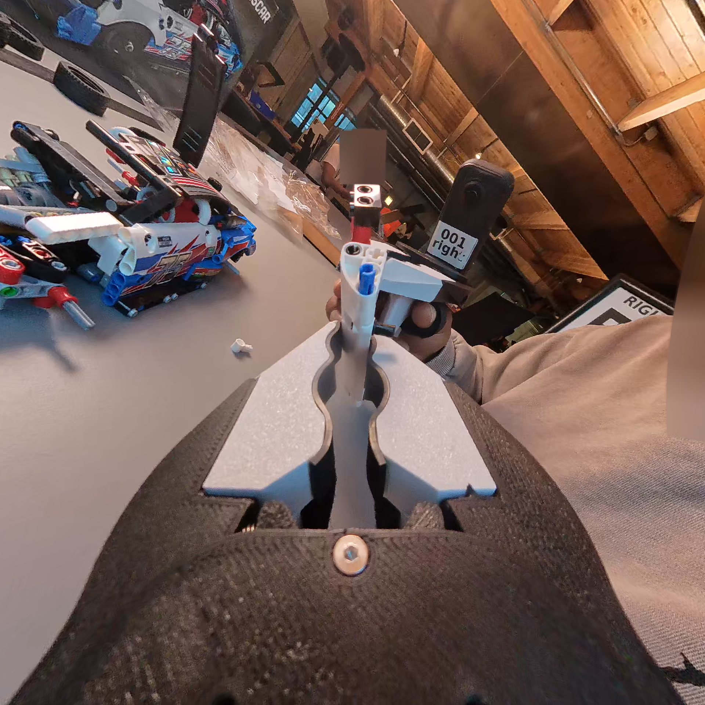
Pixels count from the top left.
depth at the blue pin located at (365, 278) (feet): 0.3
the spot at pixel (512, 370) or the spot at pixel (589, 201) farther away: spot at pixel (589, 201)
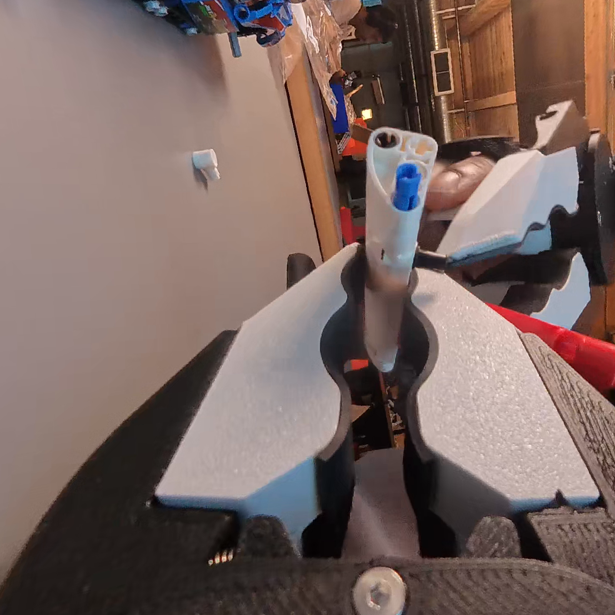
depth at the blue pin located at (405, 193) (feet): 0.3
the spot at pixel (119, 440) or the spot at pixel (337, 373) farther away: spot at pixel (337, 373)
